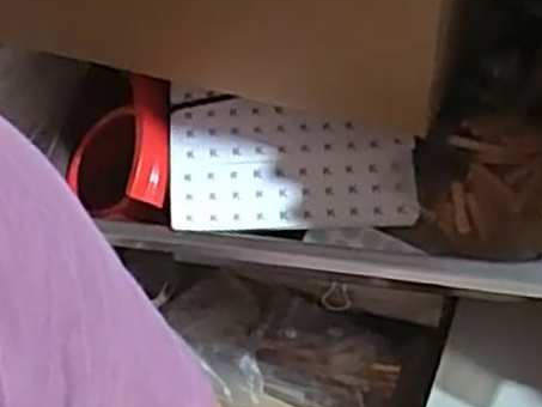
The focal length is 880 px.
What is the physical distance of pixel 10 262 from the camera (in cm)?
21.9

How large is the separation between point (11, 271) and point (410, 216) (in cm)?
26.9

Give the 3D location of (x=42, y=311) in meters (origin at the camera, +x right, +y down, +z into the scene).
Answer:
(-0.062, 0.029, 0.236)

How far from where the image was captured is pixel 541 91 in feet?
1.638

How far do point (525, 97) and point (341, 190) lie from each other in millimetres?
126

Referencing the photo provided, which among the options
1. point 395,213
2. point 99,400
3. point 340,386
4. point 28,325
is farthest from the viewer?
point 340,386

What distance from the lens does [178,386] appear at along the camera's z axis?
34.3cm

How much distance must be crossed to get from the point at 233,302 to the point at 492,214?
0.570 ft

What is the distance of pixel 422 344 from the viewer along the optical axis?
0.534m

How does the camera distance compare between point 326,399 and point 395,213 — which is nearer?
point 395,213

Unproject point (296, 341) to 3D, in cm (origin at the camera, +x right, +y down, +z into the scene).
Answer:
(1.5, 8.4, 53.3)

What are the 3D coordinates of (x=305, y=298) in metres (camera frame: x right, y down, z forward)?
(0.022, 0.061, 0.567)

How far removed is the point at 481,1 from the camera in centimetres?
52.2

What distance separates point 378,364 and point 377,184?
0.421ft

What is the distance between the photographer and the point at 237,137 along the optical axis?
0.464m

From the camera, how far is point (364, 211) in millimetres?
453

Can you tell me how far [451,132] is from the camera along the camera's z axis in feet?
1.527

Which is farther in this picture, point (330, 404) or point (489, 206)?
point (330, 404)

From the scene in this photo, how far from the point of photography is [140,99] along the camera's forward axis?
47.3cm

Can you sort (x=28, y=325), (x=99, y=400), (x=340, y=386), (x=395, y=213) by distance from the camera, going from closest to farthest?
(x=28, y=325) → (x=99, y=400) → (x=395, y=213) → (x=340, y=386)

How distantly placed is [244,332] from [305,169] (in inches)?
5.22

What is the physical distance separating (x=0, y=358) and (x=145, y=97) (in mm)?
273

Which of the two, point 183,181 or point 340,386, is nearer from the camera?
point 183,181
